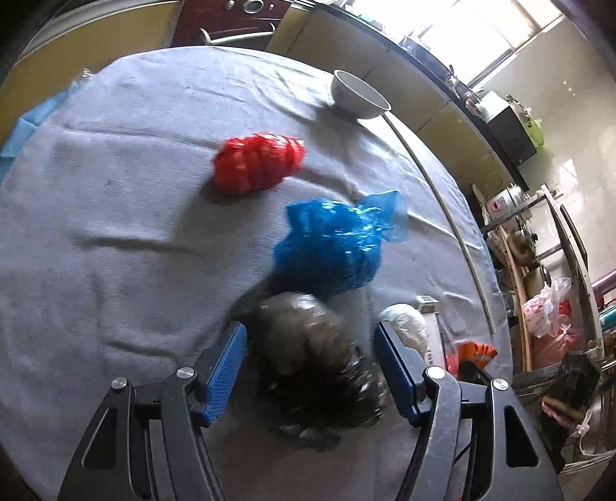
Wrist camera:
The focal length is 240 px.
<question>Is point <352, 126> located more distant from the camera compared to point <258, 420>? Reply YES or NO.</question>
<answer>YES</answer>
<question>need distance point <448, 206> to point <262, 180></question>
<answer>0.394 m</answer>
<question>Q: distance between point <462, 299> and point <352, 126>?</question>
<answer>0.321 m</answer>
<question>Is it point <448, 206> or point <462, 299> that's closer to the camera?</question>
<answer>Point <462, 299></answer>
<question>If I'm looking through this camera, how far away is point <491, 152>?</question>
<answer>1.039 m</answer>
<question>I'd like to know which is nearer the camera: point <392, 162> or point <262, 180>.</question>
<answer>Point <262, 180></answer>
